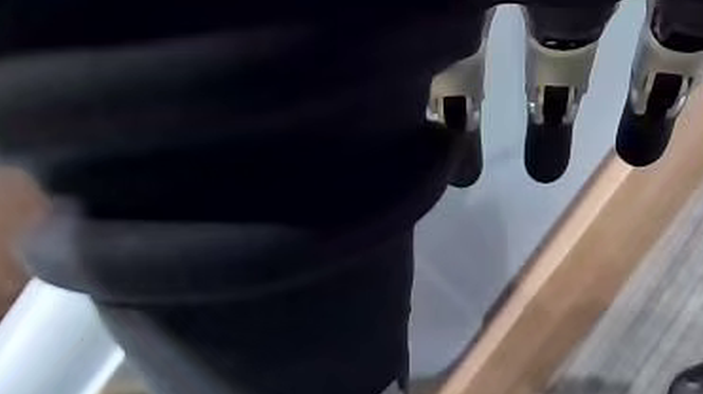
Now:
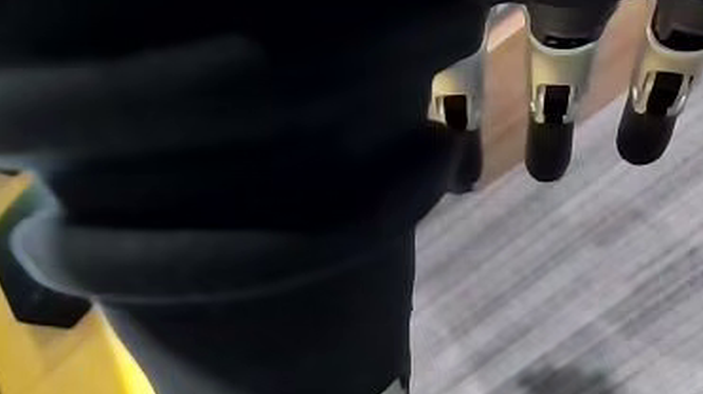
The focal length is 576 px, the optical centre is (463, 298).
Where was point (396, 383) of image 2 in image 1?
on the gripper
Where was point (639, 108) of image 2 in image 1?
on the gripper
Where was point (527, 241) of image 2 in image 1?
out of view
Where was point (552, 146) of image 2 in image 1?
on the gripper
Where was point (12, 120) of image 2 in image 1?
on the gripper
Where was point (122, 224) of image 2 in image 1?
on the gripper
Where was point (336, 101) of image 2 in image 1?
on the gripper
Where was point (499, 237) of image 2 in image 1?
out of view
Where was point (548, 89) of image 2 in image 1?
on the gripper
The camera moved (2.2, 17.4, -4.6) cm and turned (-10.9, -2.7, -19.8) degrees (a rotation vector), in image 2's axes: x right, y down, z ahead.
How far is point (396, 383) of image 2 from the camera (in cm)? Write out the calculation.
In image 1: it moves with the camera, so can't triangulate
Depth ~ 6.7 cm
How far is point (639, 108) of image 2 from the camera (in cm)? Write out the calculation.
In image 1: it moves with the camera, so can't triangulate
Depth ~ 15.7 cm
